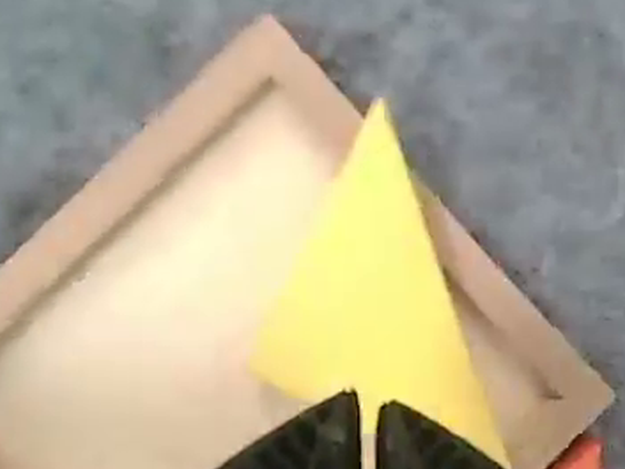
camera depth of the yellow triangle at x=369, y=275: 19.1 centimeters
the tray at x=75, y=230 distance from lens: 20.1 centimeters
Euclidean the spot at x=271, y=61–the spot at x=526, y=213: 7.3 centimeters
